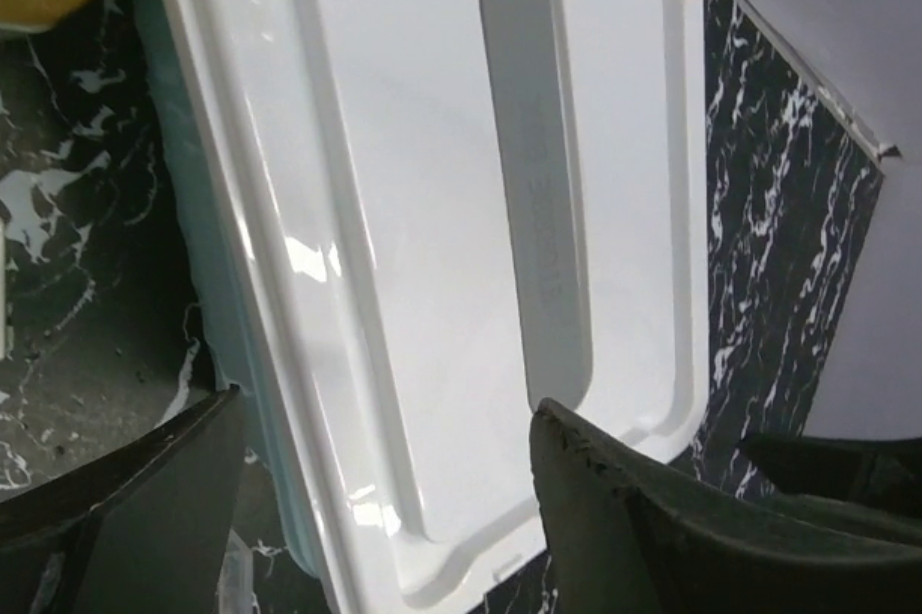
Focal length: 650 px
The lateral shift required before the jaws line up with the white lid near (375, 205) is 0.003 m to the left.
In this image, the depth of the white lid is roughly 0.192 m.
